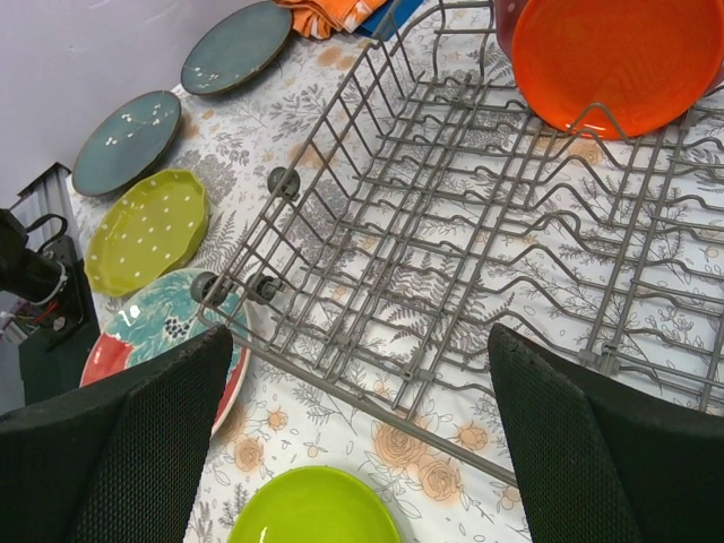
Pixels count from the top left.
Query: Which one is less far from the gripper tips: the lime plate at [318, 503] or the red-teal floral plate at [156, 319]?
Result: lime plate
Query: how much further forward from the gripper tips to the dish rack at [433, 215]
Measure in inches. Digits only.
Result: 9.4
Query: Say whether the dish rack is left of the gripper. (Y/N)
Result: N
Query: left or right for the orange plate at [639, 57]
Result: right
Query: How much more must the gripper move forward for its fingers to be level with the orange plate at [639, 57]? Measure in inches. Digits only.
Result: 10.7
